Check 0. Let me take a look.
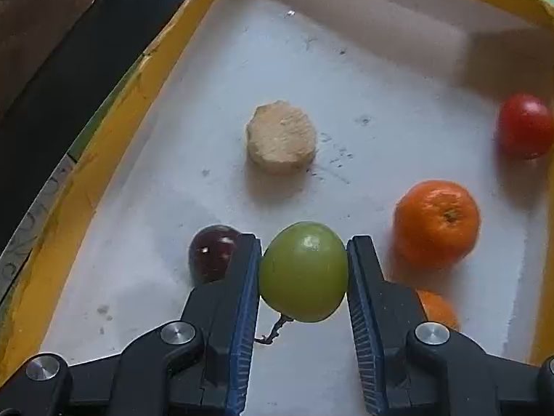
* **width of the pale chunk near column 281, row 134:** 3.1 centimeters
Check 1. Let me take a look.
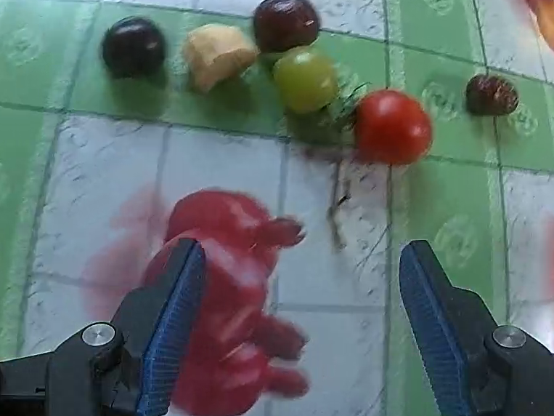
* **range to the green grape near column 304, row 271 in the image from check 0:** 10.9 centimeters
